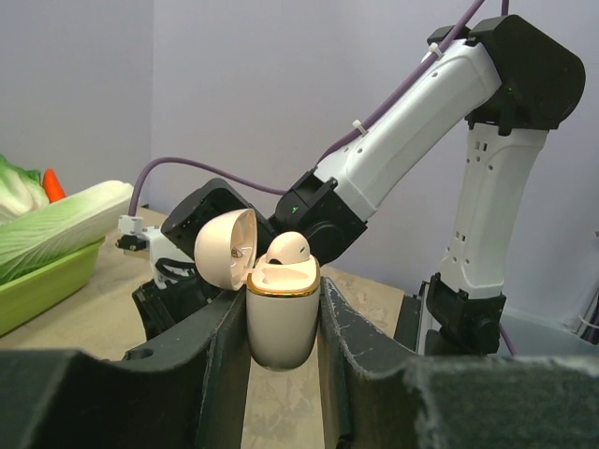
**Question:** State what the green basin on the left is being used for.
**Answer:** It is being used to hold vegetables.

**Question:** I'm trying to tell which is farther from the camera, pixel <127, 74> or pixel <573, 236>.
**Answer:** pixel <127, 74>

**Question:** whether pixel <389, 327> is farther from the viewer than pixel <89, 82>
Reply YES or NO.
**Answer:** NO

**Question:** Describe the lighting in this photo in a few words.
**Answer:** Even, fairly soft indoor lighting.

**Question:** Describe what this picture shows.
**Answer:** Dark gripper fingers hold a small open white case with a shiny gold-coloured rim, with a white and black robot arm behind it and a green basin of vegetables on the left.

**Question:** What is the distance between the camera and the charging case near <280, 322>?
**Answer:** 10.3cm

